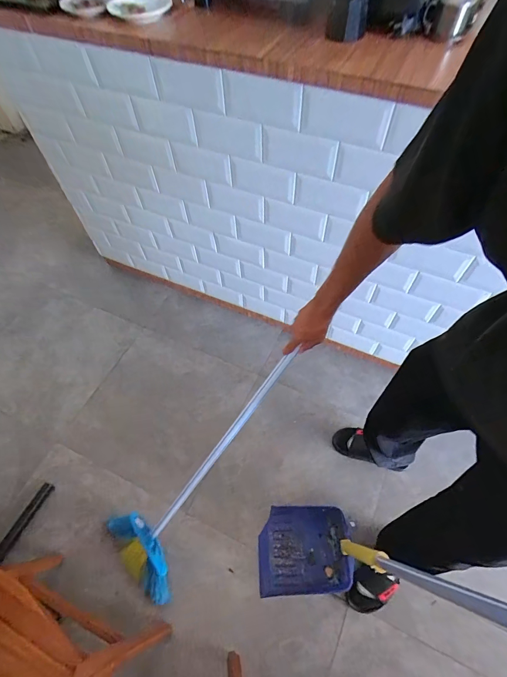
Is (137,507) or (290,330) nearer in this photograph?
(137,507)

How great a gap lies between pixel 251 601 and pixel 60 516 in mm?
716

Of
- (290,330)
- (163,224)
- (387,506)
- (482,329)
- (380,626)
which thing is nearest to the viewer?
(482,329)

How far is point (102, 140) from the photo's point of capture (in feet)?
3.892

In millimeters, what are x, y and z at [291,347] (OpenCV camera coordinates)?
(84, 21, 725)

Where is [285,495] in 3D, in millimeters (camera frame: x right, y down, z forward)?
(118, 569, 1191)

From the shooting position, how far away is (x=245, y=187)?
1.007 meters

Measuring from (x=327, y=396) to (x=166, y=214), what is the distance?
0.952 meters

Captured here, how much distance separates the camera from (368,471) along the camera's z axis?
3.946ft

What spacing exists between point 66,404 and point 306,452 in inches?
39.80

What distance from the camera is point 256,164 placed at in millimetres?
937

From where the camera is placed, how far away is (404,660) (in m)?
0.924

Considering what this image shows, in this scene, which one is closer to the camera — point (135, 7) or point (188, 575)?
point (135, 7)

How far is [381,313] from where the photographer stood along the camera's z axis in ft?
3.864

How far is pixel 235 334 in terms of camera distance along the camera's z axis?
1605 mm

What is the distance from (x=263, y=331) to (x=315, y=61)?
100.3 centimetres

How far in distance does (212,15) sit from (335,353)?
44.41 inches

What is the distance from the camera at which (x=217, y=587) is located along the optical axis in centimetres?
102.1

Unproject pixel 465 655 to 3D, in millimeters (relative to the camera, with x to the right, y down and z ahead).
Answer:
(623, 932, 936)

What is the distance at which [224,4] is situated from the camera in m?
0.857

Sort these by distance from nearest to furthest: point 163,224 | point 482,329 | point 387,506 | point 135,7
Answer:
point 482,329 < point 135,7 < point 387,506 < point 163,224

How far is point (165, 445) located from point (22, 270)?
124.5 centimetres

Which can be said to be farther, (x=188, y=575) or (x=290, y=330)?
(x=290, y=330)
